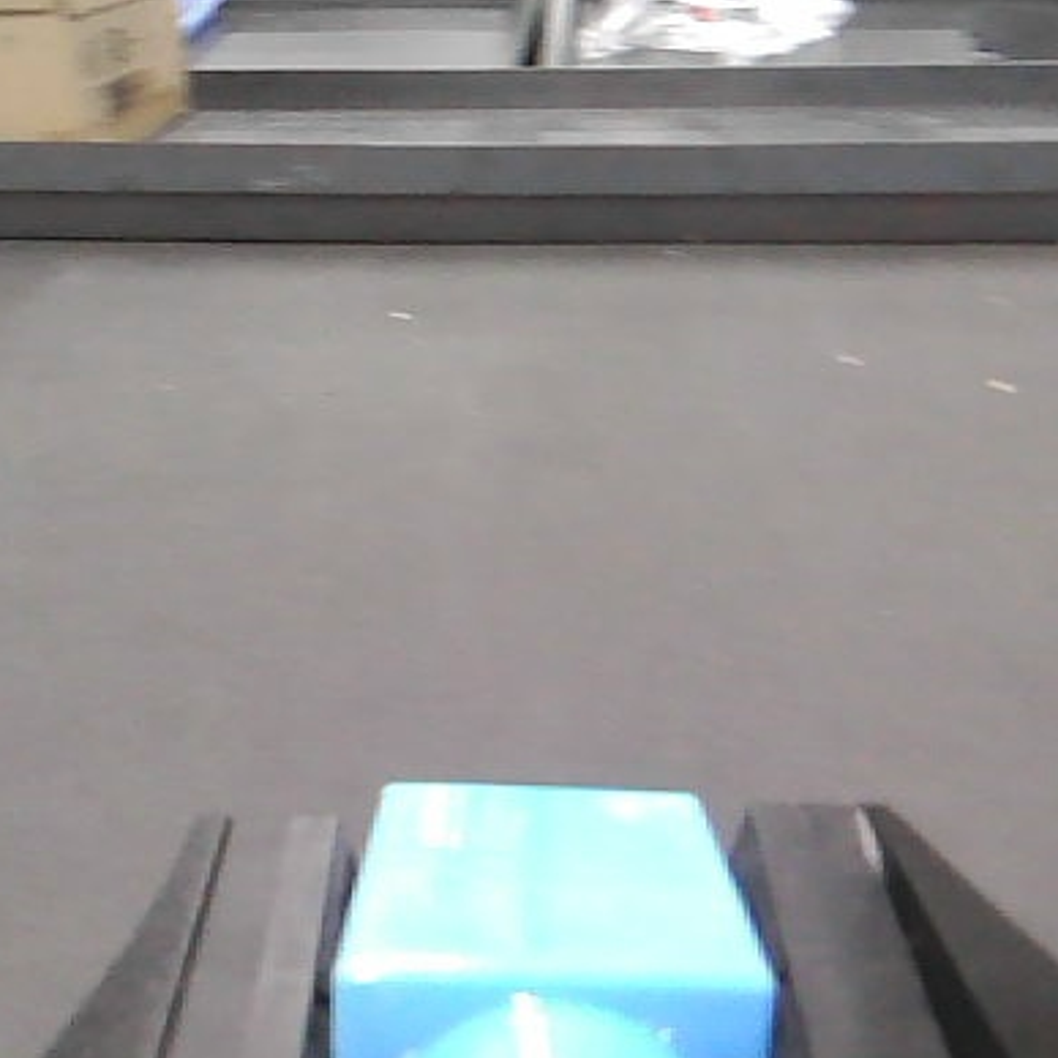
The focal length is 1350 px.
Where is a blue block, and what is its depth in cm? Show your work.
Location: (503, 895)
Edges: (333, 987), (772, 996)
Size in the image = √((772 − 333)² + (996 − 987)²) = 439 px
True size ≈ 3.0 cm
Distance = focal length × true size / size in the image = 1350 × 3.0 / 439 = 9.2 cm
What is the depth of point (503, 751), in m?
0.596
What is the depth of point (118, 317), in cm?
93.0
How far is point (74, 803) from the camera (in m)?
0.577
